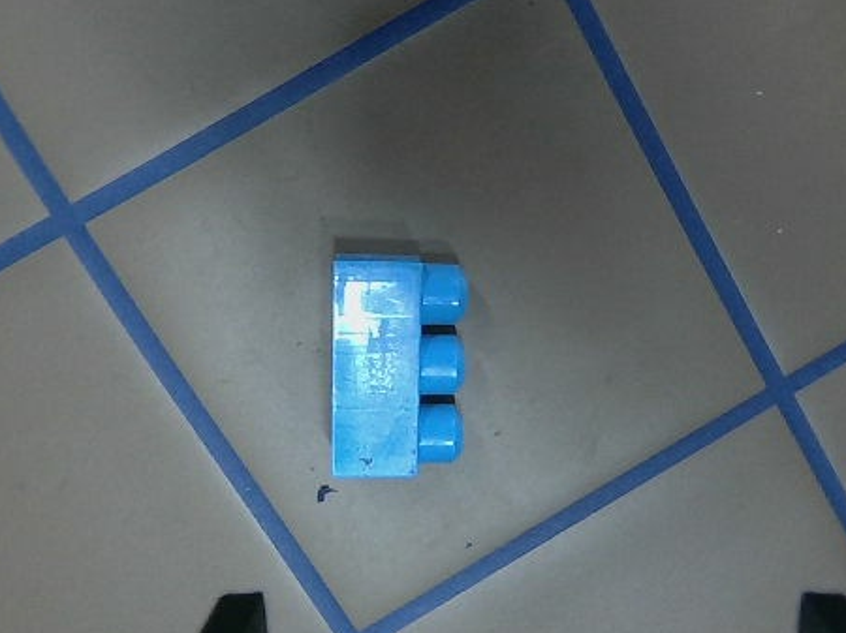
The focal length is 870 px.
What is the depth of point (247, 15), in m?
0.37
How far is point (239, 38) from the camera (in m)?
0.37
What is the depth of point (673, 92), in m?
0.40
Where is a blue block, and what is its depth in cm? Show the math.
Location: (391, 365)
Edges: (400, 258), (400, 476)
Span in pixels = 476 − 258 = 218 px
True span ≈ 9.5 cm
Distance from the camera = focal length × true span ÷ span in pixels = 870 × 9.5 ÷ 218 = 37.9 cm
